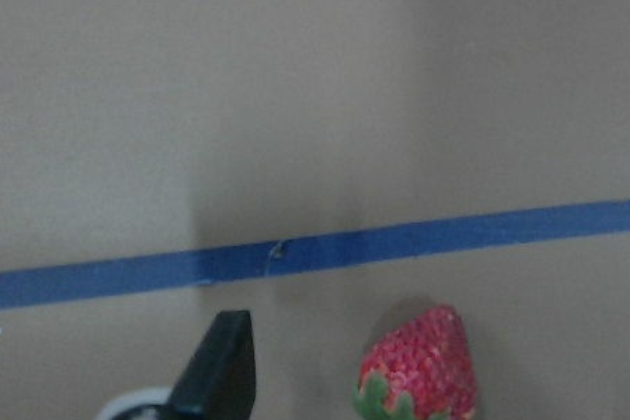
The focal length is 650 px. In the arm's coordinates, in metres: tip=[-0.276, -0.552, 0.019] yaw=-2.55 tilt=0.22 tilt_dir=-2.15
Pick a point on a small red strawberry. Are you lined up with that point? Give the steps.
Small red strawberry: at (417, 375)
Going straight down, the gripper lands at: (428, 304)
Offset right in the picture: about -0.007 m
Offset up in the picture: about -0.012 m
Picture right, in the arm's axes = (cos(yaw), sin(yaw)) = (cos(-2.55), sin(-2.55)) = (-0.830, -0.558)
Picture up, in the arm's axes = (-sin(yaw), cos(yaw)) = (0.558, -0.830)
Move = offset right * picture right + offset up * picture up = -0.007 * (-0.830, -0.558) + (-0.012) * (0.558, -0.830) = (-0.001, 0.014) m
Goal = tip + move = (-0.276, -0.552) + (-0.001, 0.014) = (-0.277, -0.538) m
Length of the move = sqrt((-0.001)^2 + 0.014^2) = 0.014 m
Lined up (within 0.02 m)? 0.014 < 0.02, so yes
